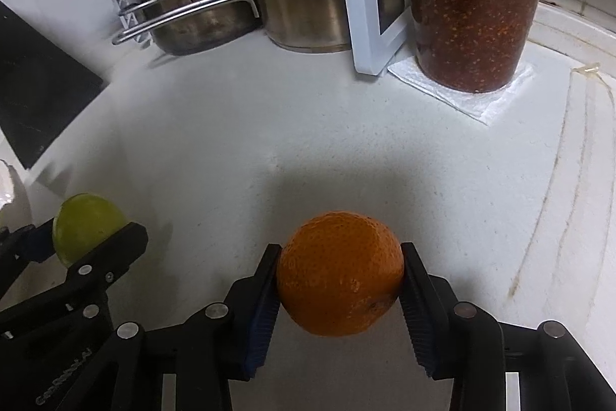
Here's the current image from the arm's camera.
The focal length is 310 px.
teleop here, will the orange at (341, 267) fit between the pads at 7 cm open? Yep
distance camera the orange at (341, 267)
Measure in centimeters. The orange at (341, 267) sits about 8.7 cm away.
